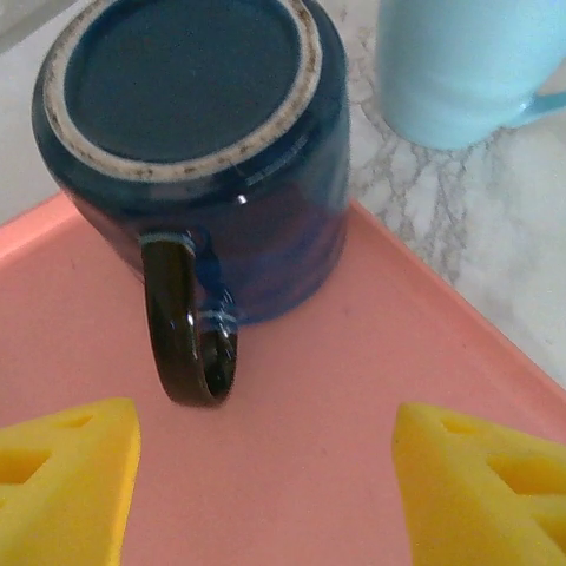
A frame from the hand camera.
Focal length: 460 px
Do you need to move left to be aligned with the handle at (x=195, y=344)? yes
How much should the claw move across and up or down to aim at the light blue mug at (x=465, y=65), in m? right 0.073 meters, up 0.058 meters
Seen from my wrist camera, is the dark blue glazed mug at (x=191, y=117) above or below my line, and how far, in m? up 0.053 meters
By how much, and which way, is the dark blue glazed mug at (x=191, y=117) off to the side of the gripper, in m? left 0.018 meters
Which way, and how far, should the hand shift sideways to be centered on the pink tray at (x=24, y=327), in m? left 0.095 meters
Teleop check — nudging the hand 0.06 meters forward, would it still be short of the light blue mug at (x=465, y=65)? yes
What depth would a depth sensor at the camera report for the pink tray at (x=24, y=327), in m? 0.179 meters
